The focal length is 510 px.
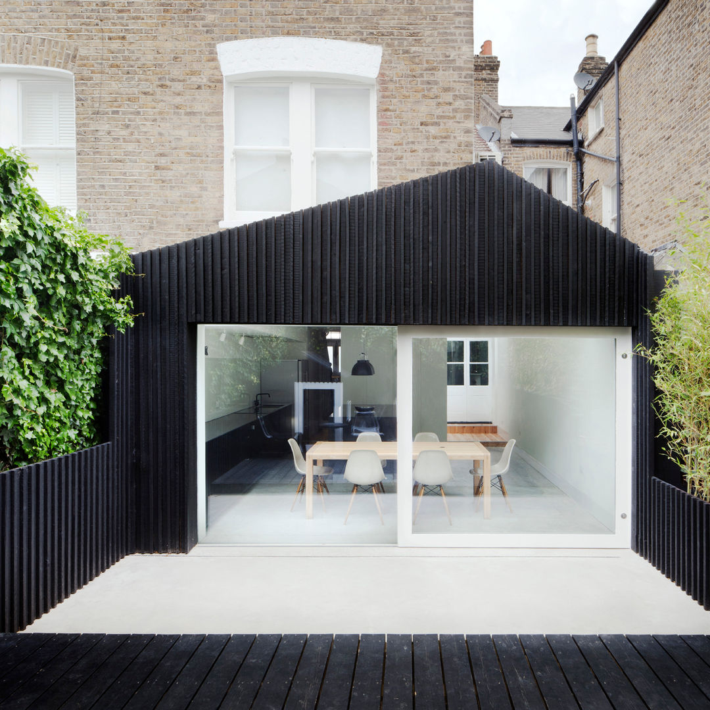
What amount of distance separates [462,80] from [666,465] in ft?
15.9

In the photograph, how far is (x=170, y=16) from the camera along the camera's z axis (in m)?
6.09

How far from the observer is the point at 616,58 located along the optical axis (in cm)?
972

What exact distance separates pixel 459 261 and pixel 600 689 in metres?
3.43

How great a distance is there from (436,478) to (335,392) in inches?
52.6

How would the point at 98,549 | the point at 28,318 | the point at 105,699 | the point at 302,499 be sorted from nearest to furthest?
1. the point at 105,699
2. the point at 28,318
3. the point at 98,549
4. the point at 302,499

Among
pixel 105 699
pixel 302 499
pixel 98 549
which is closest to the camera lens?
pixel 105 699

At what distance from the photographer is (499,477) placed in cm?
520

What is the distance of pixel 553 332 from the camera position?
16.5 feet

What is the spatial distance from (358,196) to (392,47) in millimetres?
2603

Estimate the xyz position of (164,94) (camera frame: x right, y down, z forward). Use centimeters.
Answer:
(-228, -312, 610)

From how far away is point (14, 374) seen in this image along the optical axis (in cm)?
351

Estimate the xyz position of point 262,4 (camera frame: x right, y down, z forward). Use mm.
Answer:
(-1107, -4204, 6098)

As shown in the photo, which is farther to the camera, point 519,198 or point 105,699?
point 519,198

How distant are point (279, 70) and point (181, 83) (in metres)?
1.18

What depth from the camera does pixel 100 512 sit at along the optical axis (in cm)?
439

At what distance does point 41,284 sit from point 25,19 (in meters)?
4.49

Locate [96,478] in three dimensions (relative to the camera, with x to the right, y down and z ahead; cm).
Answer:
(-221, 106, 436)

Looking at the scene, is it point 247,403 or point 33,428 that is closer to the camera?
point 33,428

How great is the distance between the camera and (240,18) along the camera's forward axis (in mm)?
6098

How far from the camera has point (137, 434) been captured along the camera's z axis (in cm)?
485

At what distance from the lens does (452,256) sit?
15.9 ft

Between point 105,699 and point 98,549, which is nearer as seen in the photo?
point 105,699
